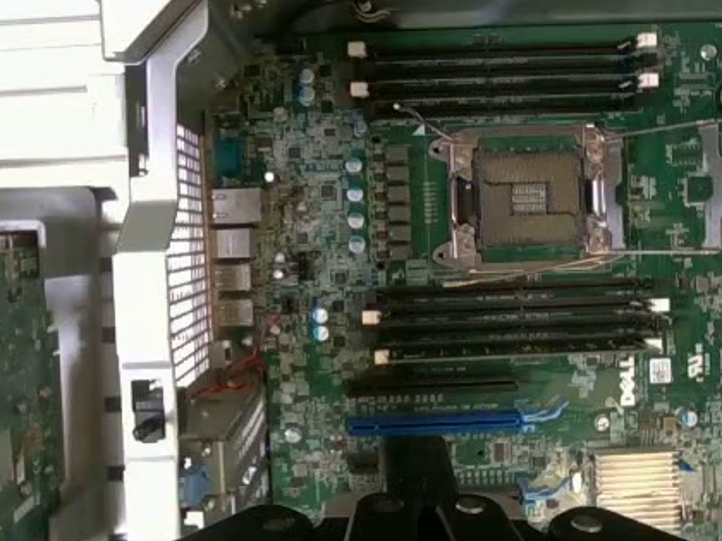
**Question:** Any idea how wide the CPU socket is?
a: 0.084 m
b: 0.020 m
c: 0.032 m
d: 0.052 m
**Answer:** a: 0.084 m

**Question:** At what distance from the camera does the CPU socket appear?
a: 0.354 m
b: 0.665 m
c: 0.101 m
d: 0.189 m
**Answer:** a: 0.354 m

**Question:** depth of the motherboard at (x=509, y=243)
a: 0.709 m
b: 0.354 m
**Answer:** b: 0.354 m

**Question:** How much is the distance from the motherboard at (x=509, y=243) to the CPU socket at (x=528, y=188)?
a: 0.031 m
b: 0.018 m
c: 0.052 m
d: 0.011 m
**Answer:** a: 0.031 m

